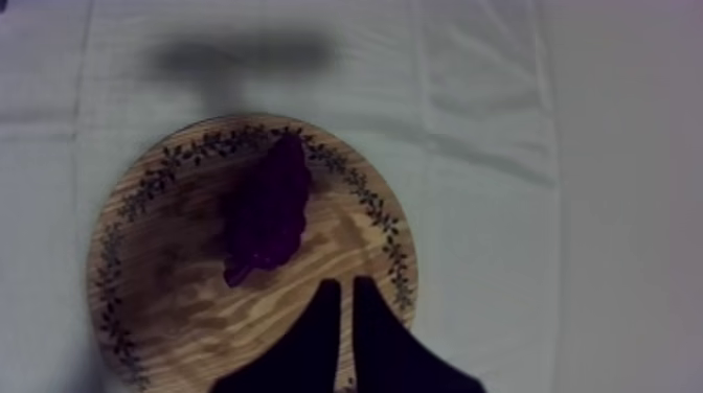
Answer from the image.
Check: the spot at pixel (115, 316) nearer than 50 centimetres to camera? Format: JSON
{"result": true}
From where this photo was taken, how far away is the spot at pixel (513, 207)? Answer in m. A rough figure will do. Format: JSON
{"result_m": 0.45}
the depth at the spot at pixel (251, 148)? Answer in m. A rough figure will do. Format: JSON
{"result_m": 0.34}
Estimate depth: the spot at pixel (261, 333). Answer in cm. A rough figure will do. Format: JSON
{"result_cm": 34}
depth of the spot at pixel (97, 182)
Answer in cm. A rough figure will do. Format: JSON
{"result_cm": 29}
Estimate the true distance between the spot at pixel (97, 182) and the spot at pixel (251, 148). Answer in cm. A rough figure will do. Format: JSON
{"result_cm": 14}
